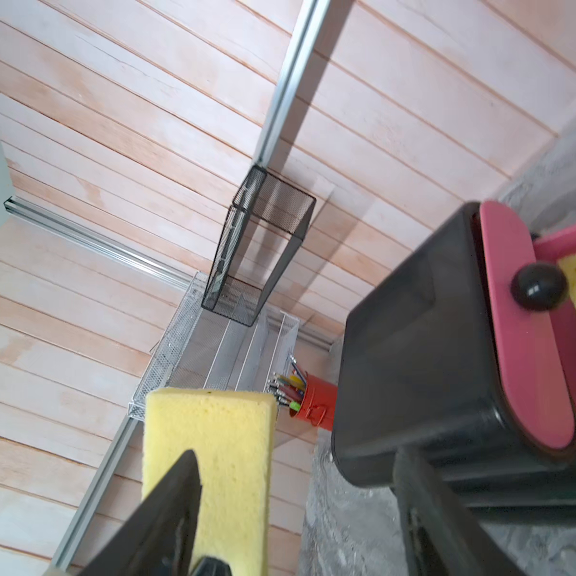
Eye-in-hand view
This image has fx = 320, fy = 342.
1. Direction check: does moving the black knob to the yellow sponge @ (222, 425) mean going left or right in the image?
left
2. Which direction in the image, down or up, should the black knob be moved toward the yellow sponge?
down
